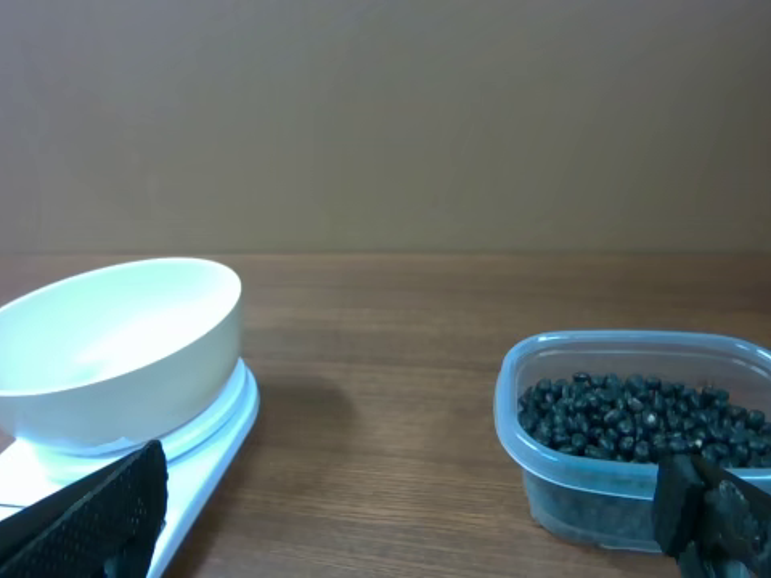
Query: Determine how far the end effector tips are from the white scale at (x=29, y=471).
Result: 0.339 m
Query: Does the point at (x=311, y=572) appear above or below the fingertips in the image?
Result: below
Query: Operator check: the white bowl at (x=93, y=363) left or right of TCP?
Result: left
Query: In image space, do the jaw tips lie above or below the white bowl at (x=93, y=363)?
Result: below
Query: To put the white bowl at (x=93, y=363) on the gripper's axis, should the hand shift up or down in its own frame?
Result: down
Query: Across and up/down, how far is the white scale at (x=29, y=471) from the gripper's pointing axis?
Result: left by 0.243 m, then down by 0.165 m
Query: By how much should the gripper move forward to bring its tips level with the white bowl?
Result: 0.252 m
